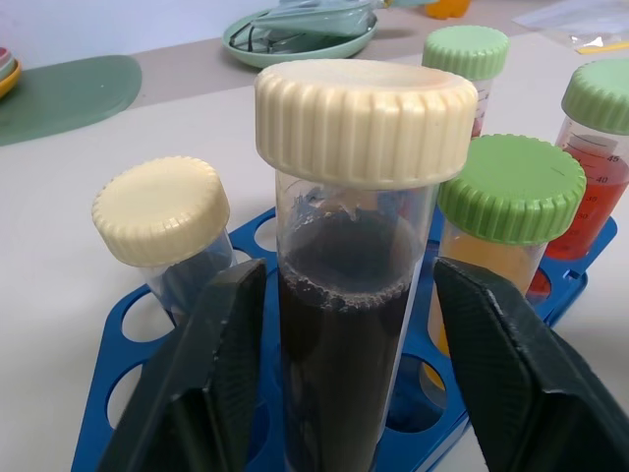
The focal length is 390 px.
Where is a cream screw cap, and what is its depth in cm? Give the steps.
Location: (162, 210)
Opposite edges: (101, 235), (223, 189)
Apparent size = sqrt((223 - 101)^2 + (235 - 189)^2) = 130 px
Real size: about 3.3 cm
Depth = focal length * real size / apparent size = 390 * 3.3 / 130 = 9.9 cm
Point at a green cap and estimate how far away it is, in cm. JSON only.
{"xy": [518, 189], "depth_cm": 9.4}
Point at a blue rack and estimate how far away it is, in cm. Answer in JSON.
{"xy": [407, 446], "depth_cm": 11.7}
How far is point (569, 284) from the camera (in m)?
0.158
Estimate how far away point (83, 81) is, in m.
0.471
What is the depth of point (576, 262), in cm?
16.5
